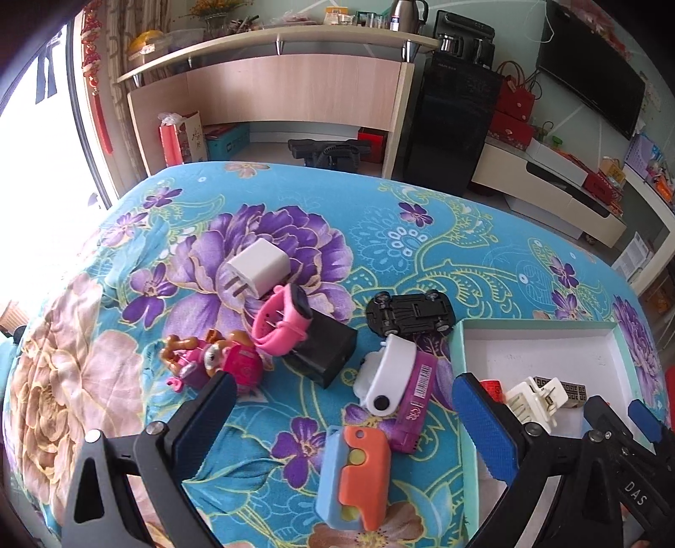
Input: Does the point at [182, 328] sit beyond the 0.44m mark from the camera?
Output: No.
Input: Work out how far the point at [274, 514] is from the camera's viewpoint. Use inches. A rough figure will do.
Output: 5in.
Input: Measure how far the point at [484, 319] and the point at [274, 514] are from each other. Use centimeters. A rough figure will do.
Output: 21cm.
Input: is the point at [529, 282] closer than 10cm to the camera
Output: No.
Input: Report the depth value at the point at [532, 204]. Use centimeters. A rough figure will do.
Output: 108cm.
